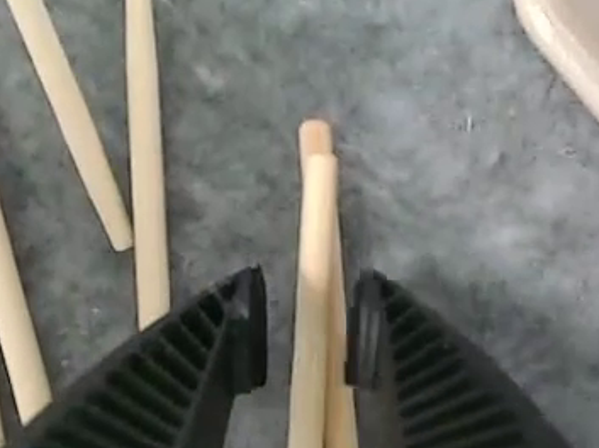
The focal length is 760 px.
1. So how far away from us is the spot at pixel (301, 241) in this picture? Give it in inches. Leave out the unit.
5.4
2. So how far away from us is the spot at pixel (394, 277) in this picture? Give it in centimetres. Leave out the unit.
13.9
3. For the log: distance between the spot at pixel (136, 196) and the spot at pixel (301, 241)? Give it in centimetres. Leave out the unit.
3.1
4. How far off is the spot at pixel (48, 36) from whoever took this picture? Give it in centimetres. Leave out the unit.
14.4
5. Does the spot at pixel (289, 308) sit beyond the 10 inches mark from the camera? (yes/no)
No
